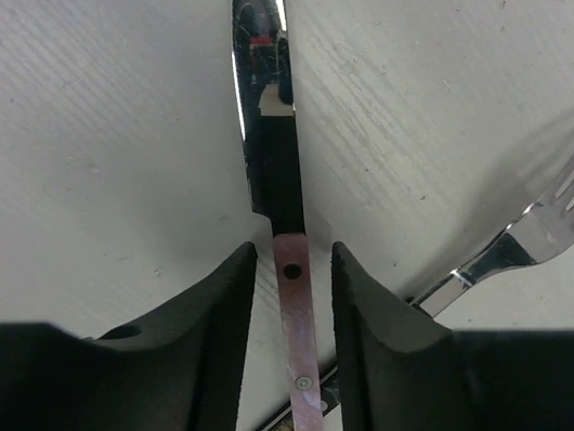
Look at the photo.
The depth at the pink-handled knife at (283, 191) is 5.4 inches.
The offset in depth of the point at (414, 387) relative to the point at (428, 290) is -4.9 inches.
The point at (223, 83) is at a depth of 5.2 inches.
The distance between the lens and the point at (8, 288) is 6.0 inches.
